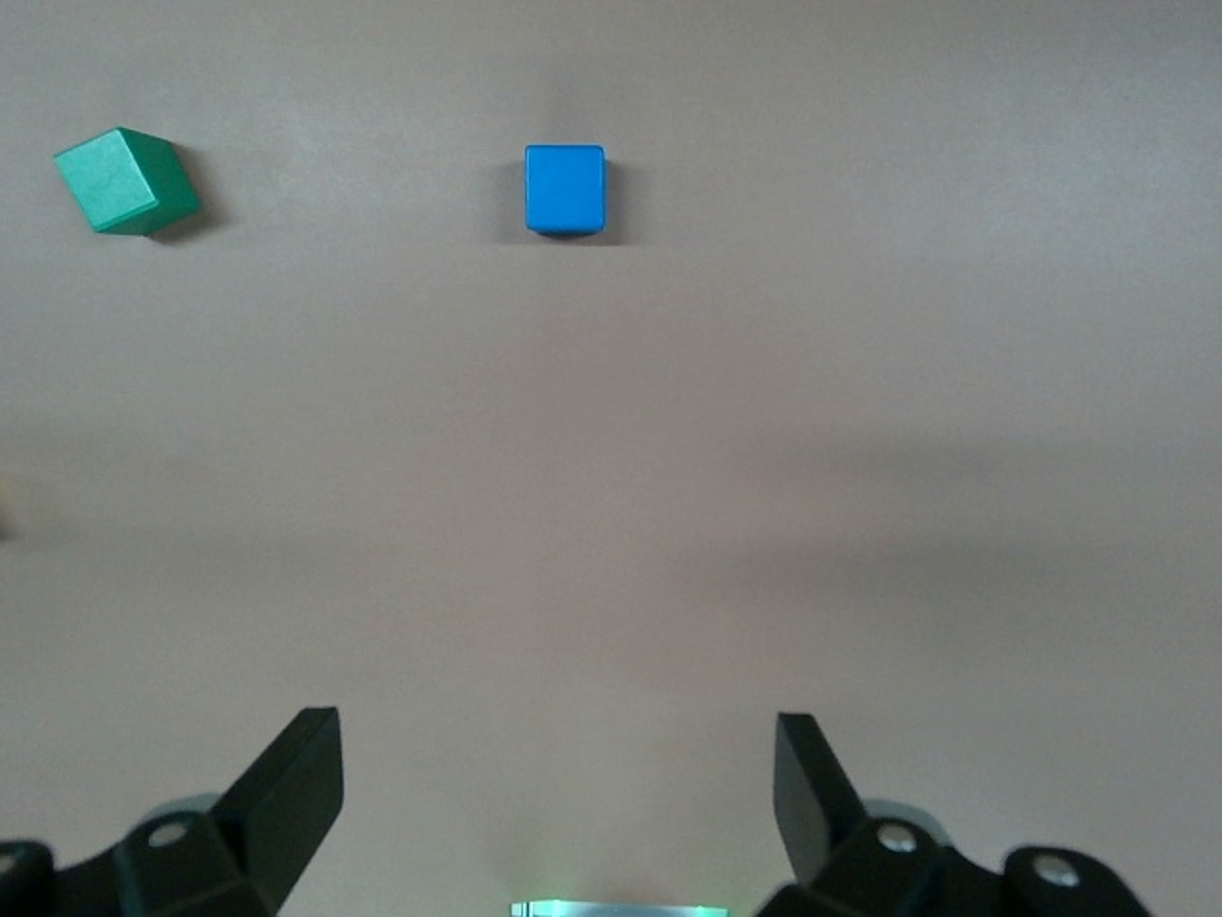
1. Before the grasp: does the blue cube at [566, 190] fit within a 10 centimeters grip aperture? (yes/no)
yes
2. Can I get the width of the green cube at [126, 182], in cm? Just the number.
6.9
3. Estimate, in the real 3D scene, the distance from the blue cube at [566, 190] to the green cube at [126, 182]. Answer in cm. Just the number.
27.5
